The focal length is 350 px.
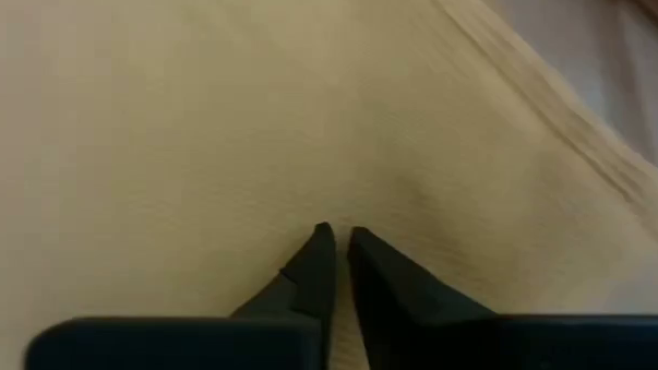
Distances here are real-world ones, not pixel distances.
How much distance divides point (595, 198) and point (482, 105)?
0.051 metres

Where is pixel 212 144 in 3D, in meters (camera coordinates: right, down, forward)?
(-0.038, -0.013, 0.113)

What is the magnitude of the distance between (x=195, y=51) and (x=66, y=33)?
0.140ft

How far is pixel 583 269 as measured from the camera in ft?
0.395

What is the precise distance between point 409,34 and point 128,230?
0.377 ft

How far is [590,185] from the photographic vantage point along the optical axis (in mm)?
126

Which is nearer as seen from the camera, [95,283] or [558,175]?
[95,283]

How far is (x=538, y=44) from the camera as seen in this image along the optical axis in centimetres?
13.3

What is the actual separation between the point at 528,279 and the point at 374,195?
58 millimetres

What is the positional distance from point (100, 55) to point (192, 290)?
0.083 m

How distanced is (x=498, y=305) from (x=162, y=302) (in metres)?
0.105

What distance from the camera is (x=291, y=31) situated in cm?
12.3

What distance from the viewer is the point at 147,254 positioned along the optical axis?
105mm

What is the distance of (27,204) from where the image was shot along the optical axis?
0.104 m

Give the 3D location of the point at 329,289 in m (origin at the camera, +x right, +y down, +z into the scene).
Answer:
(0.000, 0.021, 0.071)

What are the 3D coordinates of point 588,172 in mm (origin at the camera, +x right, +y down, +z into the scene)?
(92, -4, 127)

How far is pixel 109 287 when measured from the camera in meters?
0.103

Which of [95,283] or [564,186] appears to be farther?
[564,186]

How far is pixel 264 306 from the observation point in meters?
0.061

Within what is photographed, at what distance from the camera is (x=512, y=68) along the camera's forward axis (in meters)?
0.130
